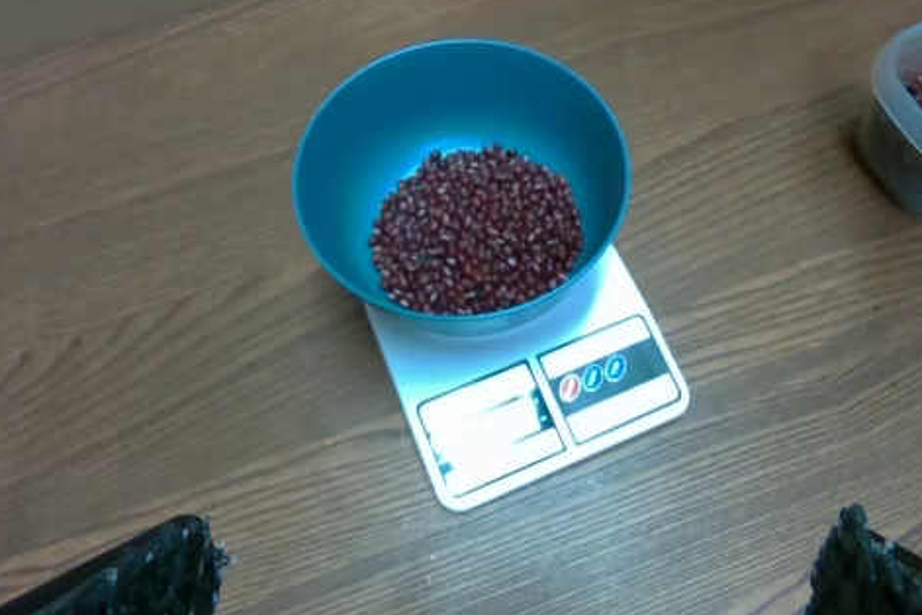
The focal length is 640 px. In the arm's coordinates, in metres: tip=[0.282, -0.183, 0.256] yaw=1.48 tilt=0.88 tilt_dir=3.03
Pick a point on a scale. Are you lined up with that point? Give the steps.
Scale: pixel (545, 398)
Going straight down, the gripper lands at: (512, 597)
Error right in the picture: about 0.016 m
Error up in the picture: about 0.102 m
Picture right, in the arm's axes = (cos(yaw), sin(yaw)) = (cos(1.48), sin(1.48)) = (0.091, 0.996)
Picture up, in the arm's axes = (-sin(yaw), cos(yaw)) = (-0.996, 0.091)
Move = error right * picture right + error up * picture up = 0.016 * (0.091, 0.996) + 0.102 * (-0.996, 0.091) = (-0.100, 0.025) m
New position = tip + move = (0.282, -0.183) + (-0.100, 0.025) = (0.182, -0.158) m
Distance to move = sqrt((-0.100)^2 + 0.025^2) = 0.103 m
Lined up (within 0.02 m)? 0.103 >= 0.02, so no
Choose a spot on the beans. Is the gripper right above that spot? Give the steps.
Beans: pixel (476, 230)
Going straight down, the gripper lands at: (512, 597)
Error right in the picture: about -0.025 m
Error up in the picture: about 0.193 m
Picture right, in the arm's axes = (cos(yaw), sin(yaw)) = (cos(1.48), sin(1.48)) = (0.091, 0.996)
Picture up, in the arm's axes = (-sin(yaw), cos(yaw)) = (-0.996, 0.091)
Move = error right * picture right + error up * picture up = -0.025 * (0.091, 0.996) + 0.193 * (-0.996, 0.091) = (-0.195, -0.007) m
New position = tip + move = (0.282, -0.183) + (-0.195, -0.007) = (0.087, -0.190) m
Distance to move = sqrt((-0.195)^2 + (-0.007)^2) = 0.195 m
Lined up (within 0.02 m)? 0.195 >= 0.02, so no
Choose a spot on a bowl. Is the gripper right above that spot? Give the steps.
Bowl: pixel (349, 134)
Going straight down, the gripper lands at: (512, 597)
Error right in the picture: about -0.094 m
Error up in the picture: about 0.230 m
Picture right, in the arm's axes = (cos(yaw), sin(yaw)) = (cos(1.48), sin(1.48)) = (0.091, 0.996)
Picture up, in the arm's axes = (-sin(yaw), cos(yaw)) = (-0.996, 0.091)
Move = error right * picture right + error up * picture up = -0.094 * (0.091, 0.996) + 0.230 * (-0.996, 0.091) = (-0.238, -0.073) m
New position = tip + move = (0.282, -0.183) + (-0.238, -0.073) = (0.044, -0.256) m
Distance to move = sqrt((-0.238)^2 + (-0.073)^2) = 0.249 m
Lined up (within 0.02 m)? 0.249 >= 0.02, so no
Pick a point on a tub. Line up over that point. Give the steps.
Tub: pixel (917, 171)
Going straight down, the gripper lands at: (512, 597)
Error right in the picture: about 0.245 m
Error up in the picture: about 0.242 m
Picture right, in the arm's axes = (cos(yaw), sin(yaw)) = (cos(1.48), sin(1.48)) = (0.091, 0.996)
Picture up, in the arm's axes = (-sin(yaw), cos(yaw)) = (-0.996, 0.091)
Move = error right * picture right + error up * picture up = 0.245 * (0.091, 0.996) + 0.242 * (-0.996, 0.091) = (-0.219, 0.266) m
New position = tip + move = (0.282, -0.183) + (-0.219, 0.266) = (0.063, 0.083) m
Distance to move = sqrt((-0.219)^2 + 0.266^2) = 0.345 m
Lined up before moving (within 0.02 m)? 0.345 >= 0.02, so no
